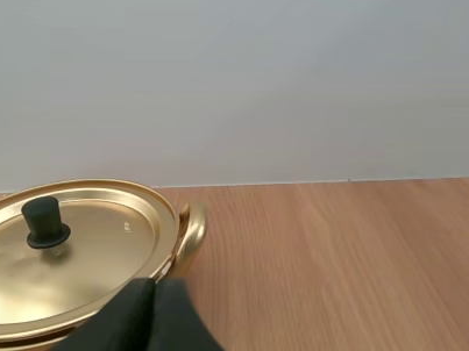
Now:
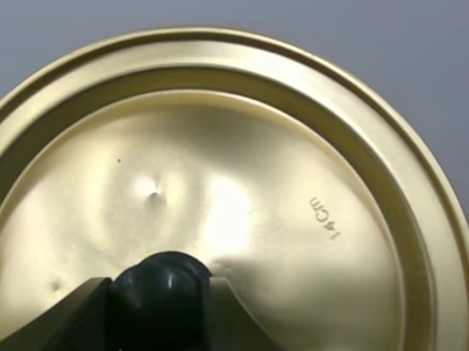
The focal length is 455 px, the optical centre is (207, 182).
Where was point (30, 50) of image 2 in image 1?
out of view
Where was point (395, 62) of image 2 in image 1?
out of view
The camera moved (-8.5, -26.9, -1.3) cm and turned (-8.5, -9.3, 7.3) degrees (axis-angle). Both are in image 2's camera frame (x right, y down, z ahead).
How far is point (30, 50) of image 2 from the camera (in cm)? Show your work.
In image 1: out of view, so can't triangulate
Estimated depth ≈ 30.8 cm
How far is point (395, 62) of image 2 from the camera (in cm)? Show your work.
In image 1: out of view, so can't triangulate
Estimated depth ≈ 29.1 cm
